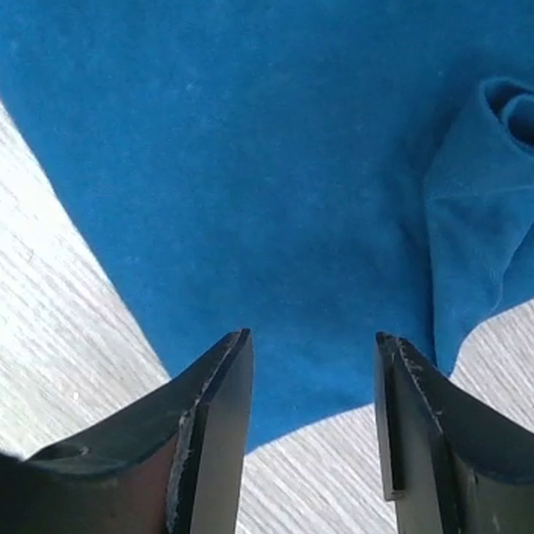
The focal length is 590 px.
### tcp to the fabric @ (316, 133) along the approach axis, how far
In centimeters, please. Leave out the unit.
5.7

